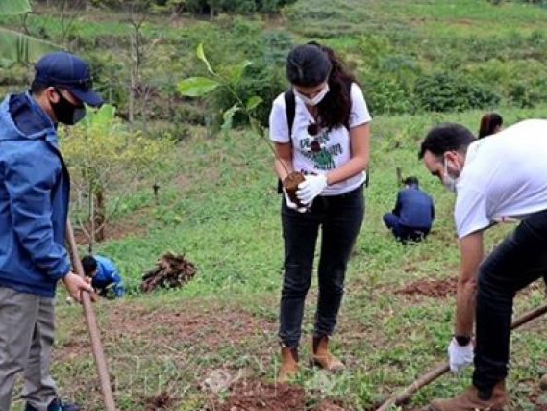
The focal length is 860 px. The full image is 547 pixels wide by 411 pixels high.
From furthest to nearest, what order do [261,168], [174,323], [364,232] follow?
1. [261,168]
2. [364,232]
3. [174,323]

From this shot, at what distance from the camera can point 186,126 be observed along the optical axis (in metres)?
24.6

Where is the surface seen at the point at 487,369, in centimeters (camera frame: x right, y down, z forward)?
(95, 72, 379)

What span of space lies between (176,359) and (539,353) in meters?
2.15

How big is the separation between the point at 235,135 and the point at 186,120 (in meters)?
7.05

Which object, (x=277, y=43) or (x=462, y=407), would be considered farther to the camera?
(x=277, y=43)

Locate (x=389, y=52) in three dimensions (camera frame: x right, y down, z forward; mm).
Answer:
(4442, -5839, 32738)

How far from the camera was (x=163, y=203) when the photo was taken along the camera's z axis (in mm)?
16356

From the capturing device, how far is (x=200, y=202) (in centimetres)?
1574

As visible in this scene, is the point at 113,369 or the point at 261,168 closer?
the point at 113,369

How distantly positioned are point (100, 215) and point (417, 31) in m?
31.6

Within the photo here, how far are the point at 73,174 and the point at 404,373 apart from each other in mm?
10438

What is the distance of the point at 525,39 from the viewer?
40531 mm

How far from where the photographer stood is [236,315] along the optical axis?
20.9ft

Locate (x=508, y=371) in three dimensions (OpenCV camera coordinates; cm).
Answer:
(118, 83, 431)

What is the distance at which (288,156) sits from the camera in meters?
4.42

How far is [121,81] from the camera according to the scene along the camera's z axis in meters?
26.5

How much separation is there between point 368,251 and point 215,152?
982cm

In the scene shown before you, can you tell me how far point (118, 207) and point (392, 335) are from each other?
36.5 ft

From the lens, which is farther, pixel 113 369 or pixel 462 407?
pixel 113 369

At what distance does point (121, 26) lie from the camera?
120 feet

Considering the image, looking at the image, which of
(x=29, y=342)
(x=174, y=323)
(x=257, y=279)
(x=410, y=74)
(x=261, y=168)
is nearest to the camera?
(x=29, y=342)

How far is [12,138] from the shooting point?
3.58 meters
